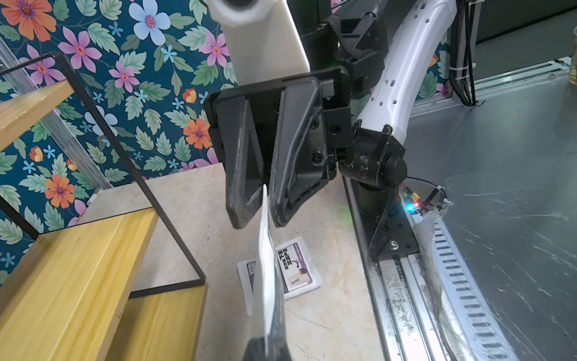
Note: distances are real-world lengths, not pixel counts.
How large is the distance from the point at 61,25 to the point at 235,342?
727 millimetres

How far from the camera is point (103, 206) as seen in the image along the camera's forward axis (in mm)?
784

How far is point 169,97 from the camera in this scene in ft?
2.381

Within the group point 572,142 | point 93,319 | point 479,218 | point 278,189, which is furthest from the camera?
point 572,142

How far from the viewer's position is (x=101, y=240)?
36.1 centimetres

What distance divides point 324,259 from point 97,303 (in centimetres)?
32.7

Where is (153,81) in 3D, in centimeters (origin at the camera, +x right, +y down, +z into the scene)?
(-33.9, -23.0, 70.2)

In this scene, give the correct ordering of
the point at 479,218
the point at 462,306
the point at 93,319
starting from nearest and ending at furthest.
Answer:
the point at 93,319 < the point at 462,306 < the point at 479,218

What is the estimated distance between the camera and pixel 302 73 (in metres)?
0.197

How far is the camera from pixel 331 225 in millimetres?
535

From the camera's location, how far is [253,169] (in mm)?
178

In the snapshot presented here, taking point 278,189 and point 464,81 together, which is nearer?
point 278,189

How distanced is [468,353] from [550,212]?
0.257 meters

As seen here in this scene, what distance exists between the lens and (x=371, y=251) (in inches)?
18.30

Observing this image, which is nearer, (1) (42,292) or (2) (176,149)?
(1) (42,292)

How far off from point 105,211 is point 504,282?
0.875 metres

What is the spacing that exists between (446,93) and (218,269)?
2.232ft

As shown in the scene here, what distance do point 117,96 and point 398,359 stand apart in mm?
791

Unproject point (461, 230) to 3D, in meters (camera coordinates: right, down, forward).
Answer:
(0.268, 0.074, 0.463)

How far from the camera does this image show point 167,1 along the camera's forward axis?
0.613 m

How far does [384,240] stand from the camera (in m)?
0.468

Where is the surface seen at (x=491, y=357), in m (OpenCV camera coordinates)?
(0.228, 0.187, 0.332)

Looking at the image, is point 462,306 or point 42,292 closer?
point 42,292
